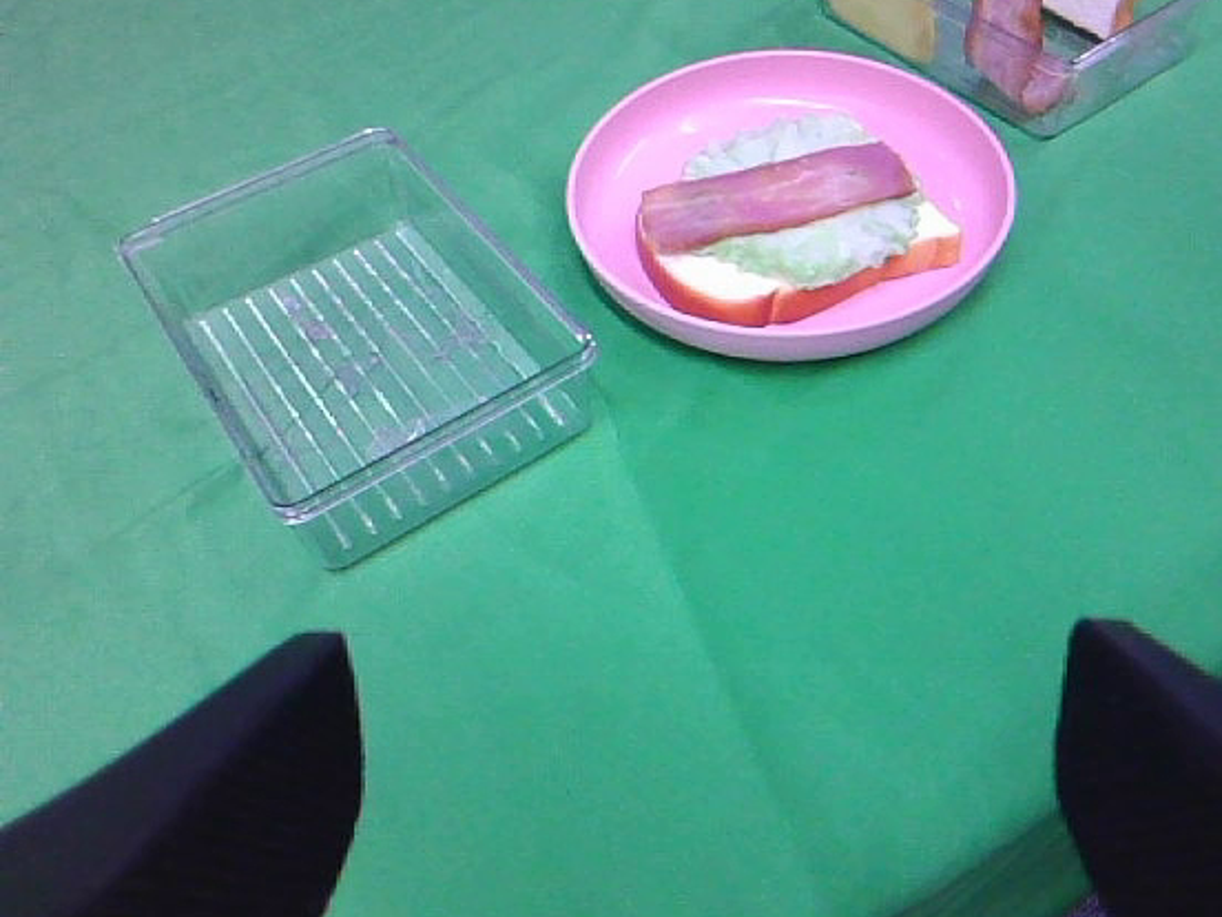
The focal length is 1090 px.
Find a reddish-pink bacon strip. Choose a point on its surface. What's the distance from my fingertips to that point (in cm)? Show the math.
Where the fingertips would meet: at (703, 701), depth ≈ 12.1 cm
Reddish-pink bacon strip: at (691, 213), depth ≈ 50.8 cm
Forward = object depth - fingertip depth = 50.8 - 12.1 = 38.7 cm
Right of the fingertips ≈ -0.6 cm
Down from the fingertips ≈ -12.5 cm
Distance = √(forward² + right² + down²) = √(38.7² + (-0.6)² + (-12.5)²) = 40.7 cm
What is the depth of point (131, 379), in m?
0.494
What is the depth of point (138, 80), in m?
0.651
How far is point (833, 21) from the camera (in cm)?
66.2
